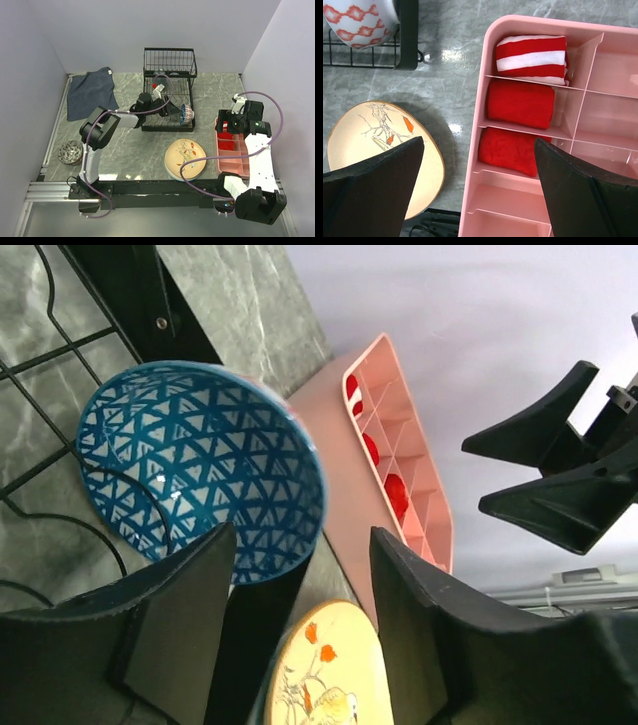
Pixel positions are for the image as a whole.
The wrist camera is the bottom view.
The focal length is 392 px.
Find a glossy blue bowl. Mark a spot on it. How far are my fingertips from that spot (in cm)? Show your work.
Where the fingertips would meet: pixel (302, 534), depth ≈ 14.9 cm
Glossy blue bowl: pixel (199, 465), depth ≈ 19.7 cm
Forward = object depth − fingertip depth = 19.7 − 14.9 = 4.8 cm
Right of the fingertips ≈ -5.4 cm
Down from the fingertips ≈ -2.9 cm
Distance = √(forward² + right² + down²) = √(4.8² + (-5.4)² + (-2.9)²) = 7.8 cm
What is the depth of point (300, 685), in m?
0.286
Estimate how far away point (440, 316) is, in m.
0.512
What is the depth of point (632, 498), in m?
0.249
